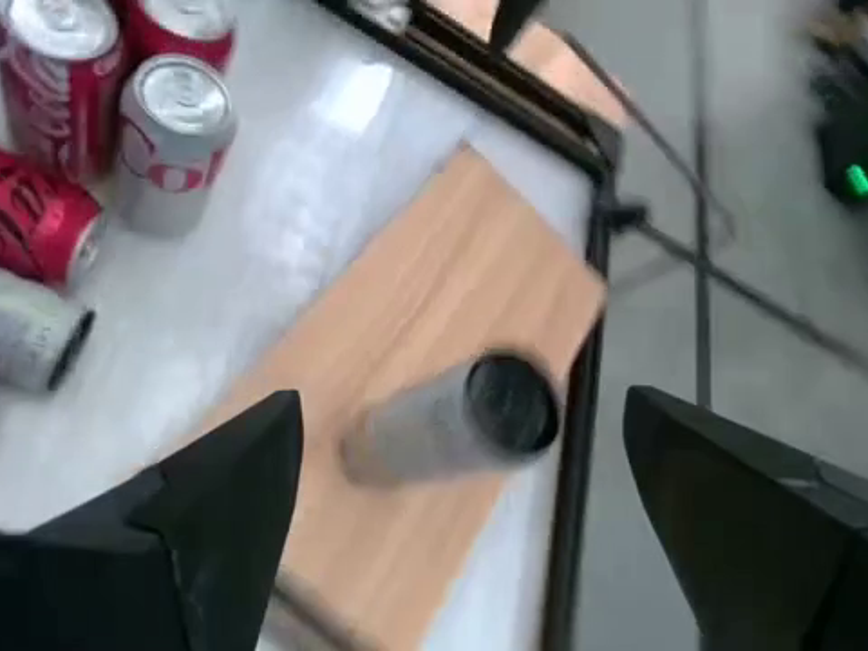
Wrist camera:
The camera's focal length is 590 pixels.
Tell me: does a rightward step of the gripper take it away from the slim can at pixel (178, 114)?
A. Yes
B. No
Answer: A. Yes
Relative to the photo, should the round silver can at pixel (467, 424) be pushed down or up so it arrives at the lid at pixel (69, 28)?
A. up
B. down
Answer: A. up
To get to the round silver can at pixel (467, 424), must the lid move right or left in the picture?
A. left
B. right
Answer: B. right
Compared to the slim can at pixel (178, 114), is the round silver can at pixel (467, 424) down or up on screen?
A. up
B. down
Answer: B. down
